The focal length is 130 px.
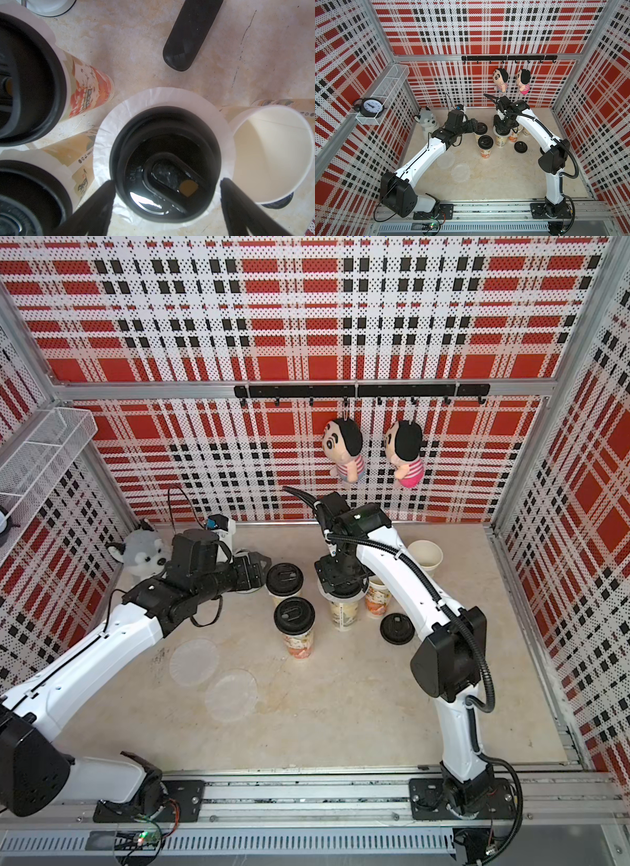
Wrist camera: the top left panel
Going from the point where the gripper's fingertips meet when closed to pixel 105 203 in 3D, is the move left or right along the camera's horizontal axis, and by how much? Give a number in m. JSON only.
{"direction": "left", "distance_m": 0.040}

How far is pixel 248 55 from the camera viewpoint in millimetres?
263

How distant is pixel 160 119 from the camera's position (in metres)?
0.098

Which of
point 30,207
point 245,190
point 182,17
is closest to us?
point 30,207

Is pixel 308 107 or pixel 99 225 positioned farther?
pixel 308 107

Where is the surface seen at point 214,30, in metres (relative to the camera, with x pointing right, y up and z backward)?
(0.114, 0.163, -0.255)

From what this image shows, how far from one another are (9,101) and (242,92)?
0.339 meters

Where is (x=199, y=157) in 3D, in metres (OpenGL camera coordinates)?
(0.030, -0.026, -0.092)

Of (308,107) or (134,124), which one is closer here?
(134,124)

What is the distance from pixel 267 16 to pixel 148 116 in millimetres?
334

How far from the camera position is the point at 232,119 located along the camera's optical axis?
0.116 meters

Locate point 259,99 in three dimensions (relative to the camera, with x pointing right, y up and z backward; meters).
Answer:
(0.226, 0.038, -0.277)

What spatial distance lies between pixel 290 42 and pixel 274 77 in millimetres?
71

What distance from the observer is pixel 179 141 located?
92 millimetres

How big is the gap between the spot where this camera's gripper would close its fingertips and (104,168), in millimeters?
55

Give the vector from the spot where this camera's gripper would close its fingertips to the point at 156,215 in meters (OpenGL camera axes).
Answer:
(-0.007, -0.018, -0.003)

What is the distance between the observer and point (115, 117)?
0.108 metres

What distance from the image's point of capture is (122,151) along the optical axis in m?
0.097

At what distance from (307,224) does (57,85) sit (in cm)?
60.7

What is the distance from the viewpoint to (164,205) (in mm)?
97

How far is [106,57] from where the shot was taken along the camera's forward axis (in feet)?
0.868

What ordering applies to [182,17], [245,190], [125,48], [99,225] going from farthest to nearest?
[125,48] > [182,17] > [245,190] > [99,225]

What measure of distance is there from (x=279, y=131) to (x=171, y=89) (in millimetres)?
135

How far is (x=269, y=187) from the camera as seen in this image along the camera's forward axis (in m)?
0.131

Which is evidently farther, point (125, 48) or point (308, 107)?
point (125, 48)

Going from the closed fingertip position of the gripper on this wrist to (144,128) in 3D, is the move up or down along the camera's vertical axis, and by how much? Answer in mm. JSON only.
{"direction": "up", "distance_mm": 42}

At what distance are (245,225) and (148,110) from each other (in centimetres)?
8.5
